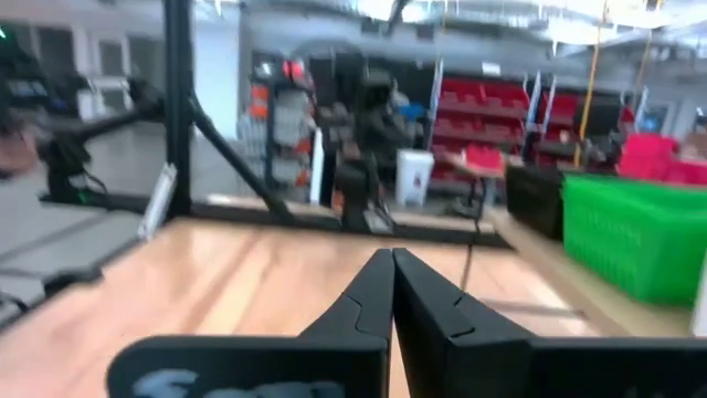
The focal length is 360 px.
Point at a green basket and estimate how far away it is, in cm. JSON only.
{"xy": [634, 221], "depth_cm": 25.1}
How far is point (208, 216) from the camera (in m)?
0.728
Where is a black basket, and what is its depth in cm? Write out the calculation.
Pixel: (534, 182)
Edge pixels: (534, 166), (534, 229)
Span in the image = 229 - 166 = 63 px
Real span ≈ 6.9 cm
Distance = focal length * real span / span in the image = 360 * 6.9 / 63 = 39.4 cm
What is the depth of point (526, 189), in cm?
39.8
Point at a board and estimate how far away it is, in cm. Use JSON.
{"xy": [224, 278], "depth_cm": 51.7}
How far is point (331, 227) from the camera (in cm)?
73.8
